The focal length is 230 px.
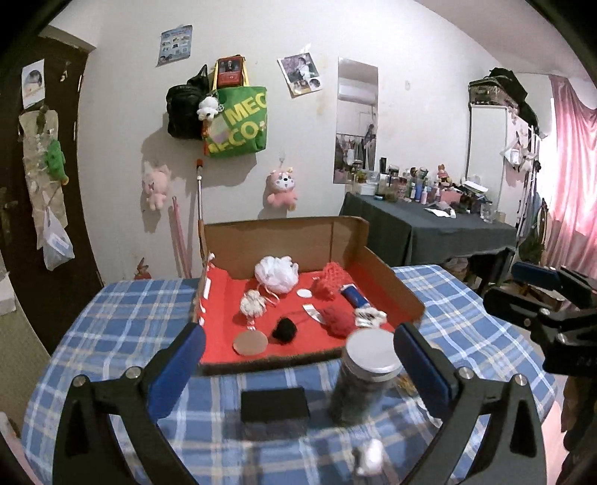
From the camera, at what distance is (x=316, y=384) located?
10.94 inches

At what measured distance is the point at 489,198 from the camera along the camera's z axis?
1328mm

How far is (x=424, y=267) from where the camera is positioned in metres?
0.585

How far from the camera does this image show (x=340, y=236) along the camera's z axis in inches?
20.58

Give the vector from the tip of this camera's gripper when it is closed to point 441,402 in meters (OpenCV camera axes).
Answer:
(0.050, 0.015, -0.074)

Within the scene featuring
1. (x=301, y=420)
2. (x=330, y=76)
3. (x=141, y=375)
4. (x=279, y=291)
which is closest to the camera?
(x=141, y=375)

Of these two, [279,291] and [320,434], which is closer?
[320,434]

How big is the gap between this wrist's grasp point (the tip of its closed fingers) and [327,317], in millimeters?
262

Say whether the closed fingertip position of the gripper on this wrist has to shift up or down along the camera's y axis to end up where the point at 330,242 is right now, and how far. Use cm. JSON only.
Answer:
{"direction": "up", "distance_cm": 7.3}

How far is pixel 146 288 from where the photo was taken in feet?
1.500

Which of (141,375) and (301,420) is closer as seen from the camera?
(141,375)

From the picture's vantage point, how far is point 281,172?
124.7cm

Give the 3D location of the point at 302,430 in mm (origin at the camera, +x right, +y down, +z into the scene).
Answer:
(3, 183, 195)

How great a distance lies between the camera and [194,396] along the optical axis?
0.242m

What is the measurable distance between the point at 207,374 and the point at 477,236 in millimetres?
1359

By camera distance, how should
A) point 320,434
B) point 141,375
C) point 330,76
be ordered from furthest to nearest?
point 330,76
point 320,434
point 141,375

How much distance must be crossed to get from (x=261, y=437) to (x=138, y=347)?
0.853 feet

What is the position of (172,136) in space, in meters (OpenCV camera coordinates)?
(-0.729, -0.704, 1.031)

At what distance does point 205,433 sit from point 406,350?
0.255m

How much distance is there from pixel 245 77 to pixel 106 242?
137.6cm

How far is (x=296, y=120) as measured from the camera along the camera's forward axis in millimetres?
1166

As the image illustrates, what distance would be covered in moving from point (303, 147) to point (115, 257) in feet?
4.828

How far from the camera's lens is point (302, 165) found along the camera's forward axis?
129.8cm

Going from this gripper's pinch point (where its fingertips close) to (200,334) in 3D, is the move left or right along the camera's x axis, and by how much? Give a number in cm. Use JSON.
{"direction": "left", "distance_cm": 4.7}

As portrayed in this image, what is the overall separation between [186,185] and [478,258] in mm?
2128

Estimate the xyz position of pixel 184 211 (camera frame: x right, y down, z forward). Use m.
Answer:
(-0.697, -0.286, 1.251)
